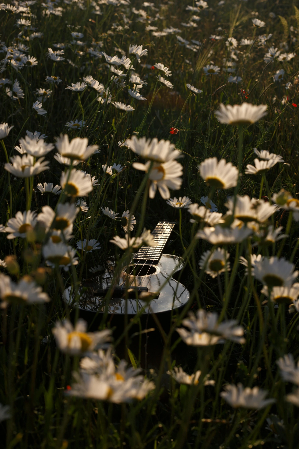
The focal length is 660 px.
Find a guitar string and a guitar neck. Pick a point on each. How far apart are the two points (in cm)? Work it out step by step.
Guitar string: pixel (151, 252), depth ≈ 197.9 cm
Guitar neck: pixel (157, 250), depth ≈ 197.9 cm
Gap across the image ≈ 2.0 cm
Depth gap = 197.9 - 197.9 = 0.0 cm
Distance = √(gap across the image² + depth gap²) = √(2.0² + 0.0²) = 2.0 cm
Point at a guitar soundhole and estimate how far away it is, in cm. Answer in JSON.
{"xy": [140, 270], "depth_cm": 185.3}
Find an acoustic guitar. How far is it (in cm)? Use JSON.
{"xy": [136, 282], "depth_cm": 178.4}
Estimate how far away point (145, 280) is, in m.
1.817
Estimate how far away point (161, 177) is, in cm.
125.5
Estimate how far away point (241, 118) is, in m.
1.250
